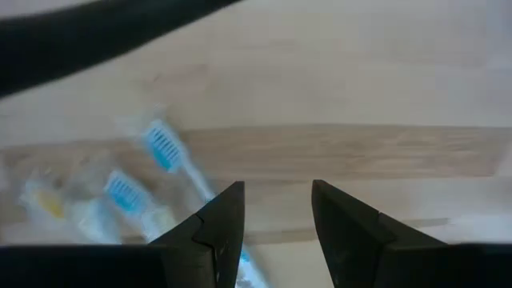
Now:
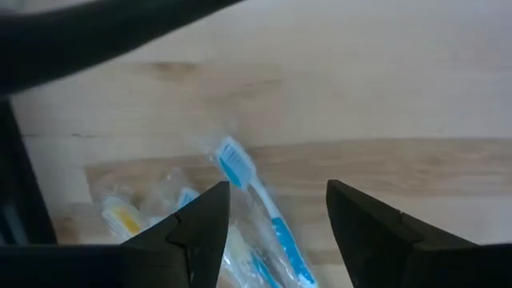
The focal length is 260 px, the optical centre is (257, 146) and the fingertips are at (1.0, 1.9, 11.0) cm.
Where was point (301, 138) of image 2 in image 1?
[230, 123]
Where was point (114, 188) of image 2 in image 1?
[33, 172]
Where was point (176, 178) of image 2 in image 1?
[101, 162]
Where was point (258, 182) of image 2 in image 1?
[190, 164]
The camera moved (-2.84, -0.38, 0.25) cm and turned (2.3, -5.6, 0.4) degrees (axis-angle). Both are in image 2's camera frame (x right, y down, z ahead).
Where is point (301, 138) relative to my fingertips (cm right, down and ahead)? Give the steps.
In image 1: (230, 123)
Lens distortion: small
Without the rotation = (230, 123) rotated by (-2.3, 5.6, -0.4) degrees = (255, 134)
Disparity in x = 255 - 301 = -46 px
Pixels from centre = 255 - 257 = -2 px
Depth = (focal length * move right - pixels from centre * move ahead) / disparity = (260 * (-2.84) - (-2) * 0.25) / (-46) = (-738.4 - (-0.5)) / (-46) = -737.9 / (-46) = 16.0 cm
Right of the camera = (x - centre x) * depth / focal length = (301 - 257) * 16.0 / 260 = 2.7 cm
Down from the camera = (y - centre y) * depth / focal length = (138 - 146) * 16.0 / 260 = -0.5 cm
From the fingertips = (right, down, depth) - fingertips = (2.7, -0.5, 16.0) - (1.0, 1.9, 11.0) = (1.7, -2.4, 5.0) cm
Between the fingers? no
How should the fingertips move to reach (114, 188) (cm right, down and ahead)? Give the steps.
In image 1: (33, 172)
Lens distortion: small
Without the rotation = (33, 172) rotated by (-2.3, 5.6, -0.4) degrees = (73, 182)
Disparity in x = 73 - 114 = -41 px
Pixels from centre = 73 - 257 = -184 px
Depth = (focal length * move right - pixels from centre * move ahead) / disparity = (260 * (-2.84) - (-184) * 0.25) / (-41) = (-738.4 - (-46)) / (-41) = -692.4 / (-41) = 16.9 cm
Right of the camera = (x - centre x) * depth / focal length = (114 - 257) * 16.9 / 260 = -9.3 cm
Down from the camera = (y - centre y) * depth / focal length = (188 - 146) * 16.9 / 260 = 2.7 cm
From the fingertips = (right, down, depth) - fingertips = (-9.3, 2.7, 16.9) - (1.0, 1.9, 11.0) = (-10.3, 0.8, 5.9) cm
Between the fingers? no
